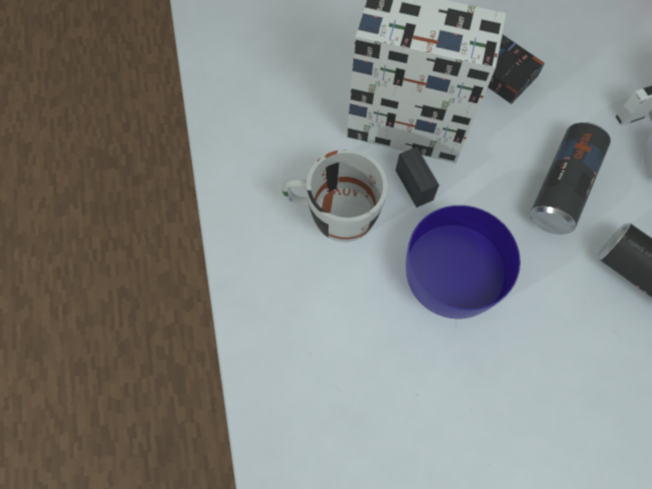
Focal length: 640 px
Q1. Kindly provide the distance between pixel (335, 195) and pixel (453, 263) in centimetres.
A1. about 16.1cm

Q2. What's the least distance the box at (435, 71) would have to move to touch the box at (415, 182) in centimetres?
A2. about 1.4cm

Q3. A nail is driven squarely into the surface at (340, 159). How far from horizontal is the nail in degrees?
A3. about 2°

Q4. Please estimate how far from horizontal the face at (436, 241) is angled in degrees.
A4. about 0°

